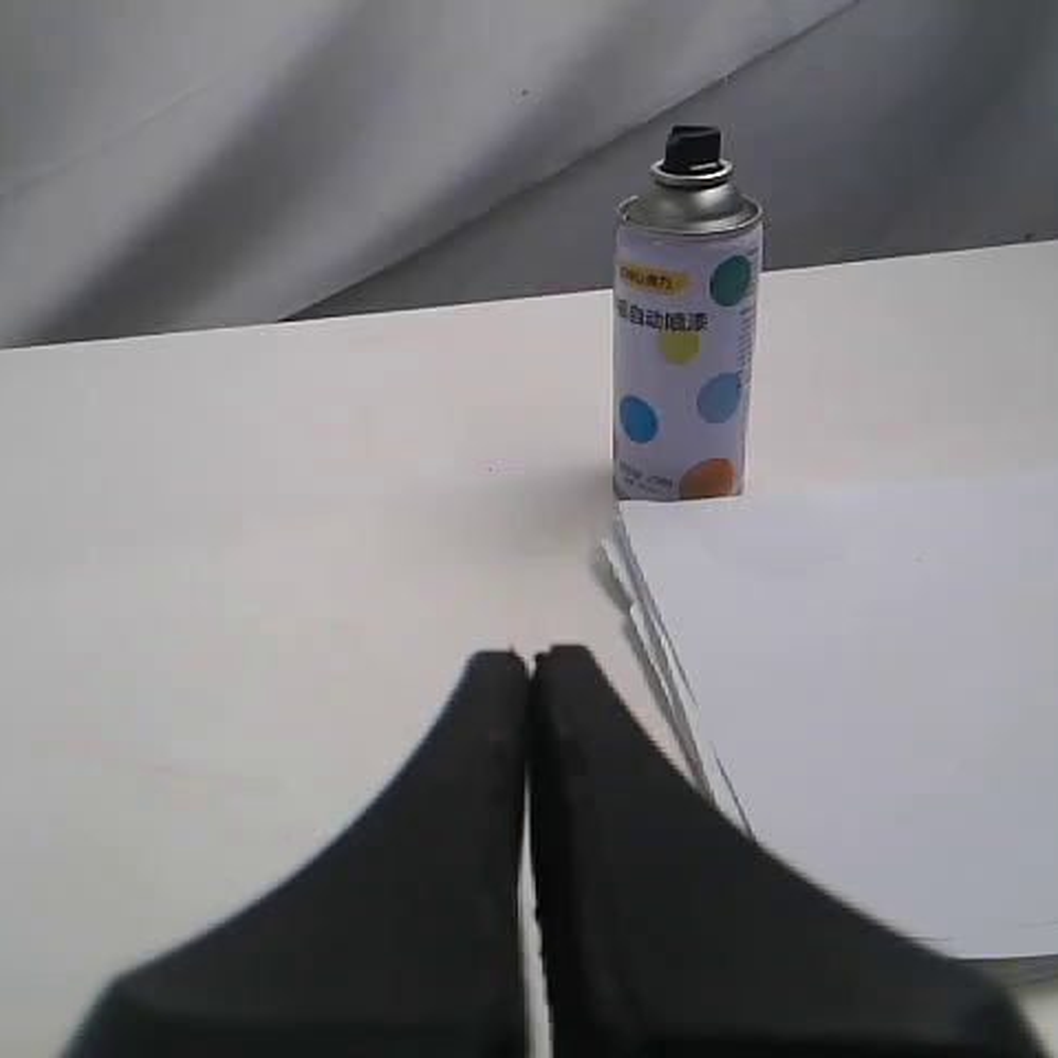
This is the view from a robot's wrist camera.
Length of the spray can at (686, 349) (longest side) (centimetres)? 15.3 cm
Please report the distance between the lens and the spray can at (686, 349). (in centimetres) 43.5 cm
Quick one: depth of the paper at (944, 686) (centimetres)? 37.3 cm
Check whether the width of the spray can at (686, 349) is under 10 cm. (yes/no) Yes
